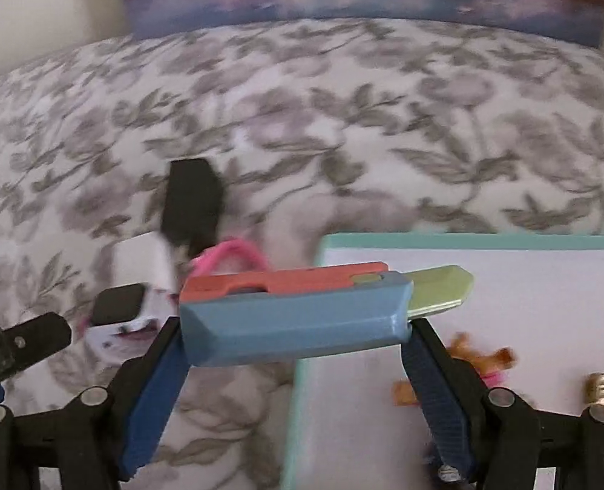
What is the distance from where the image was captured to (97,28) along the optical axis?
0.455 meters

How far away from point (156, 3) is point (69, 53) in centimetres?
20.1

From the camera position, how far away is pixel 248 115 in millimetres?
298

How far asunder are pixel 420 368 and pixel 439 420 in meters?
0.018

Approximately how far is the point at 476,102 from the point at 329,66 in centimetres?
13.7

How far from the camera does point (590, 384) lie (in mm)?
156

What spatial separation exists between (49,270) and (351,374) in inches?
9.73

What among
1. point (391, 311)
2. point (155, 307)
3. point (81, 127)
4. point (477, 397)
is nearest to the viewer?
point (477, 397)

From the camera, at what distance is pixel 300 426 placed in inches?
6.43

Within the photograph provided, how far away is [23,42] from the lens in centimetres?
45.7

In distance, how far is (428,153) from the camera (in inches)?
9.99

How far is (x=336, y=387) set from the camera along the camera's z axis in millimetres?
191

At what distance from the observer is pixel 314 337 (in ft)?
0.326

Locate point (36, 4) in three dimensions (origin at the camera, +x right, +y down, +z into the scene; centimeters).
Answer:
(-44.1, -39.3, 40.0)

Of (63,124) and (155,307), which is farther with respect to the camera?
(63,124)

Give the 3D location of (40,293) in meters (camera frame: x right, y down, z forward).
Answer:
(-0.211, 0.043, 0.247)

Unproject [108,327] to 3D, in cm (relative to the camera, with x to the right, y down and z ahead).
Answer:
(-10.2, 4.5, 17.5)

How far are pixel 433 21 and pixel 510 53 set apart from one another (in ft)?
0.305

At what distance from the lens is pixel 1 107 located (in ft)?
1.362

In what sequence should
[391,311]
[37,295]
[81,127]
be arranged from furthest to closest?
[81,127] > [37,295] > [391,311]

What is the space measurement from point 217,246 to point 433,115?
19.3 cm

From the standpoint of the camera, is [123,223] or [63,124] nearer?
[123,223]

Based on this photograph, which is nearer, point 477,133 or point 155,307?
point 155,307
